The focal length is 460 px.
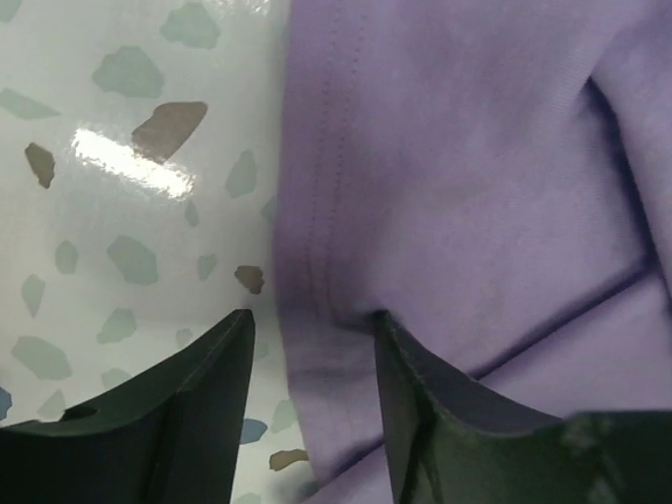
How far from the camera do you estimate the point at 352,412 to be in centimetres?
17.2

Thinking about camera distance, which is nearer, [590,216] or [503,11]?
[503,11]

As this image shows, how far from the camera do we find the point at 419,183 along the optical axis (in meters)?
0.126

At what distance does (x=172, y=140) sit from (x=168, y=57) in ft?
0.071

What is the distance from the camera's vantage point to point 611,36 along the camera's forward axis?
0.109 m

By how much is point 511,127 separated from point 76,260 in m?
0.132

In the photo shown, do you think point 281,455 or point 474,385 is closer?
point 474,385

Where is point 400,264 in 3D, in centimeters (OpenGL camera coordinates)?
(2.0, -0.4, -14.4)

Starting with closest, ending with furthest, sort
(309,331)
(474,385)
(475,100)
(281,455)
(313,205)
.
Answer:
(474,385) < (475,100) < (313,205) < (309,331) < (281,455)

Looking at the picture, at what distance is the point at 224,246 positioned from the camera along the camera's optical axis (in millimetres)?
141

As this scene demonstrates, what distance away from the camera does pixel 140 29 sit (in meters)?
0.115

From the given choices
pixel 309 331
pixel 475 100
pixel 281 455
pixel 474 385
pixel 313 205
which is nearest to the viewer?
pixel 474 385

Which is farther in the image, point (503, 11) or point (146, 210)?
point (146, 210)

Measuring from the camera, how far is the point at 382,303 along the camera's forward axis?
151 millimetres

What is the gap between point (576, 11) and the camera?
0.347ft

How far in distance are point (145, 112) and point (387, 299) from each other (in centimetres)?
9.2

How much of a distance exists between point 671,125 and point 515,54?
0.170 feet

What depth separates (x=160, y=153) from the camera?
0.128 meters

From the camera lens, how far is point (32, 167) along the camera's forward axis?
127mm

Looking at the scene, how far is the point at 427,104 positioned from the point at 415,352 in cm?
6.0

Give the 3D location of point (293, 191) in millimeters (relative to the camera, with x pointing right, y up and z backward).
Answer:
(-12, 17, -131)

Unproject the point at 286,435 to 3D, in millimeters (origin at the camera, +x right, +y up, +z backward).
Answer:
(-19, -70, -175)
